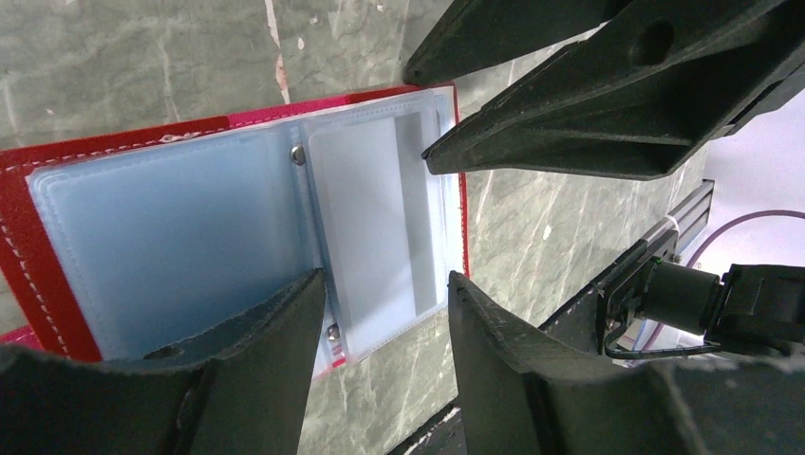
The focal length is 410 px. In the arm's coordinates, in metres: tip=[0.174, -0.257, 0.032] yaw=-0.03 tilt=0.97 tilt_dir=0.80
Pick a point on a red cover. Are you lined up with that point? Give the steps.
Red cover: at (28, 263)
Spot straight below the gripper: (367, 271)
Offset right in the image ≈ -0.094 m
Offset up in the image ≈ 0.020 m
Image right, in the arm's axes = (cos(yaw), sin(yaw)) = (cos(-0.03), sin(-0.03)) = (1.000, -0.030)
Image up, in the arm's axes = (-sin(yaw), cos(yaw)) = (0.030, 1.000)
Move = offset right × image right + offset up × image up = -0.094 × (1.000, -0.030) + 0.020 × (0.030, 1.000) = (-0.093, 0.023) m
New position = tip + move = (0.174, -0.257) + (-0.093, 0.023) = (0.081, -0.234) m
Length of the move = √((-0.093)² + 0.023²) = 0.096 m
Lined up (within 0.02 m)? 0.096 ≥ 0.02, so no
